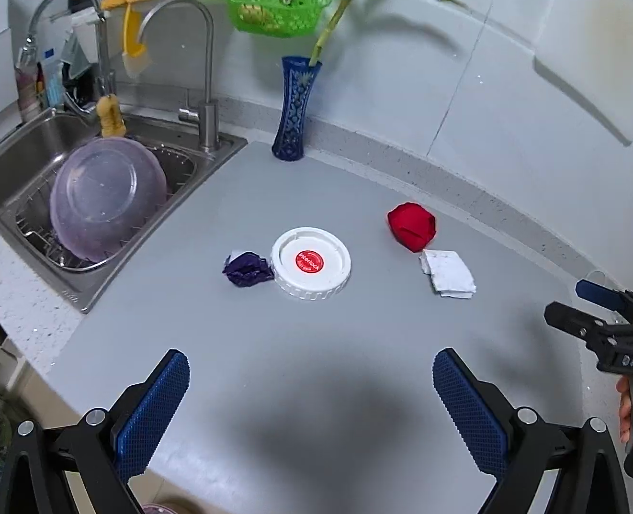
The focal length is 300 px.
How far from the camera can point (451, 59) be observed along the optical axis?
33.4cm

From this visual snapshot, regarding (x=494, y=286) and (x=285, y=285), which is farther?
(x=494, y=286)

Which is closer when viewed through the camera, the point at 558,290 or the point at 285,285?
the point at 285,285

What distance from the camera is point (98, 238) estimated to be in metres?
0.323

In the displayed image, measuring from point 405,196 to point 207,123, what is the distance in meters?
0.359

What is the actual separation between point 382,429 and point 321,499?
92 millimetres

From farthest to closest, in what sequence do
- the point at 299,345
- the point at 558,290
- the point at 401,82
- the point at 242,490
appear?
the point at 558,290 > the point at 401,82 > the point at 299,345 > the point at 242,490

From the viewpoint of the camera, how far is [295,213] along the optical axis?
407mm

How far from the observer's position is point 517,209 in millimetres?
450

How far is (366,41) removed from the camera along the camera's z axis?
1.190ft

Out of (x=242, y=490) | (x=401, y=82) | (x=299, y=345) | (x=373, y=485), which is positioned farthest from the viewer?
(x=401, y=82)

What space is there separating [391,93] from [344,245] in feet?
0.871

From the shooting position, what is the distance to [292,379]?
265mm

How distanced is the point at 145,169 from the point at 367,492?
49.1cm

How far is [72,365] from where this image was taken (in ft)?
0.696

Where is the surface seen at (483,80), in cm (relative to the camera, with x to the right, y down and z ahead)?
(25.4, -27.2, 33.5)

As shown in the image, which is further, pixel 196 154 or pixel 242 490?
pixel 196 154

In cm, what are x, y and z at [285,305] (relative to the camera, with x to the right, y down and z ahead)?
(-3.3, 5.2, 31.4)

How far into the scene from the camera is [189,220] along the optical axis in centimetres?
36.4

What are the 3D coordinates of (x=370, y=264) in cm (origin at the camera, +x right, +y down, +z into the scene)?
(6.9, 1.0, 37.4)

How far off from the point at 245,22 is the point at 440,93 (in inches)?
12.19

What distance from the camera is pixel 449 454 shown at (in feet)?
0.769

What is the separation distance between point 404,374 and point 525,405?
0.665 ft
